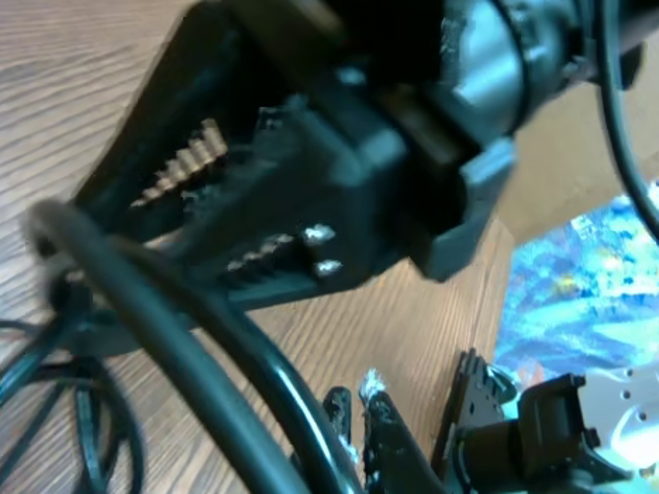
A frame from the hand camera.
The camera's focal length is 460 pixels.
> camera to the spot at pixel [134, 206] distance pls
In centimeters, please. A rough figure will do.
Roughly 14 centimeters
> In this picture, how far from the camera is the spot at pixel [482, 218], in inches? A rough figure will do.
Roughly 4 inches
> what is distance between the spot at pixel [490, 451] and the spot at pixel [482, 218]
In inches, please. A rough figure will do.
Roughly 14 inches
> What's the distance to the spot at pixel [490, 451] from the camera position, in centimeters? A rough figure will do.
Roughly 40 centimeters
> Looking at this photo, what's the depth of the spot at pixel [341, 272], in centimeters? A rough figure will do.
Roughly 13 centimeters
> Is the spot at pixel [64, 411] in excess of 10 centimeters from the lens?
Yes
